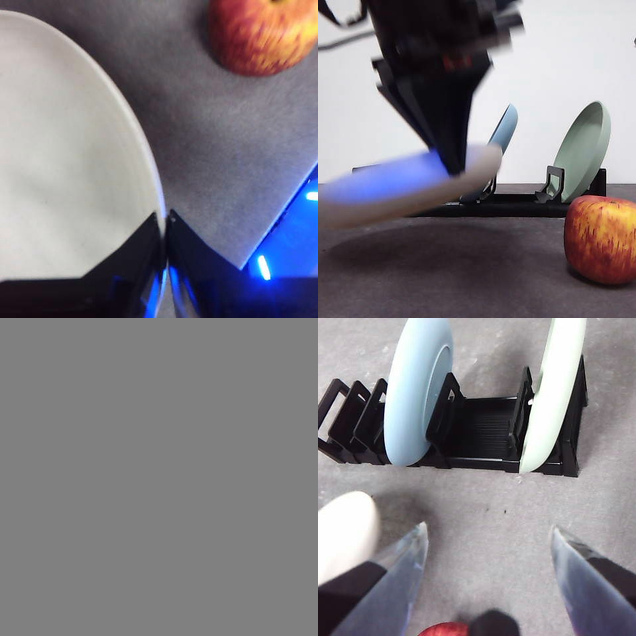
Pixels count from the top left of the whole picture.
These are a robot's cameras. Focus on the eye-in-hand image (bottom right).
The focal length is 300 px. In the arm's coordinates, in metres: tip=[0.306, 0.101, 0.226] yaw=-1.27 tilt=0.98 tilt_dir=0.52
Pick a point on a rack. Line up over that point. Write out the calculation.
Rack: at (478, 436)
Going straight down, the gripper lands at: (551, 610)
Offset right in the image: about -0.077 m
Offset up in the image: about 0.230 m
Image right, in the arm's axes = (cos(yaw), sin(yaw)) = (cos(-1.27), sin(-1.27)) = (0.296, -0.955)
Image up, in the arm's axes = (-sin(yaw), cos(yaw)) = (0.955, 0.296)
Move = offset right * image right + offset up * image up = -0.077 * (0.296, -0.955) + 0.230 * (0.955, 0.296) = (0.197, 0.142) m
Goal = tip + move = (0.306, 0.101) + (0.197, 0.142) = (0.503, 0.243) m
Length of the move = sqrt(0.197^2 + 0.142^2) = 0.243 m
Lined up before the move (within 0.02 m)? 0.243 >= 0.02, so no
